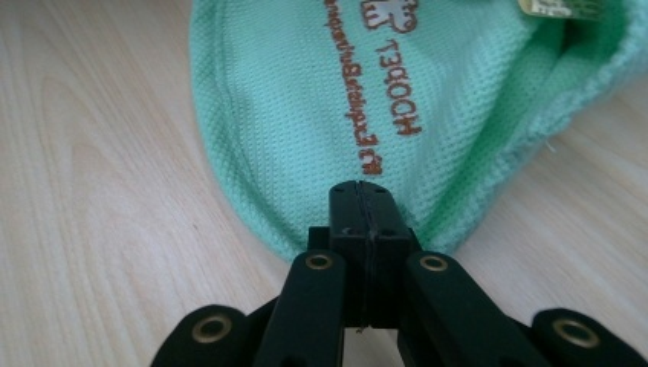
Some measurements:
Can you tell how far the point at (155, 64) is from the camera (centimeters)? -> 14.9 cm
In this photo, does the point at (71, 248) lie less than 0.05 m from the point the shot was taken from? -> Nope
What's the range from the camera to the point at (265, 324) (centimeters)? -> 6.2 cm
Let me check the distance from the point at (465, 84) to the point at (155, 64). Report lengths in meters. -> 0.131 m
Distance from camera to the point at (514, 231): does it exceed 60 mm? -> Yep
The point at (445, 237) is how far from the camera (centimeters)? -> 8.7 cm
